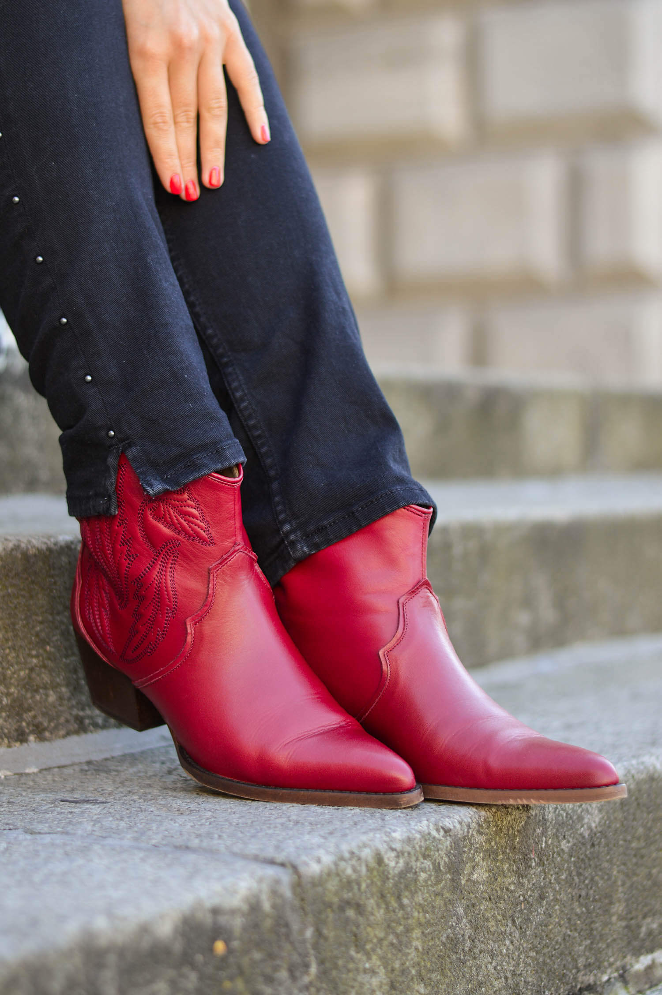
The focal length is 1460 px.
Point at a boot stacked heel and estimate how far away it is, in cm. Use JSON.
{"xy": [117, 692], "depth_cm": 102.6}
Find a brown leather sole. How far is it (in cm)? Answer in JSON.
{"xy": [147, 716], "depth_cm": 101.7}
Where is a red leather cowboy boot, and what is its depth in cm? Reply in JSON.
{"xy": [421, 675], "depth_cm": 95.7}
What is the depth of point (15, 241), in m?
0.957
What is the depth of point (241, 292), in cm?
103.5
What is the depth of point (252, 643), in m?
0.947
